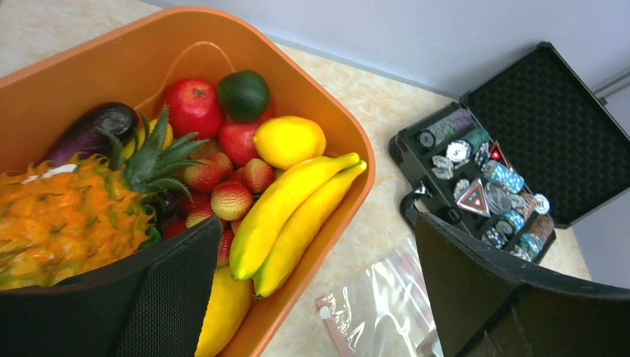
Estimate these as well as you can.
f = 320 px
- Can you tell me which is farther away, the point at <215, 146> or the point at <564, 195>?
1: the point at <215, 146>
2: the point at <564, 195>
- 2
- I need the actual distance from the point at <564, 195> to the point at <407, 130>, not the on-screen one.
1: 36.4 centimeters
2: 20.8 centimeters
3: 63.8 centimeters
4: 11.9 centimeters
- 1
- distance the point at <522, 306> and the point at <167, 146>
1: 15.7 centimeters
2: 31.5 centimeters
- 2
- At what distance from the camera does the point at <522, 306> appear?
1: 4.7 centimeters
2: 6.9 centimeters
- 2
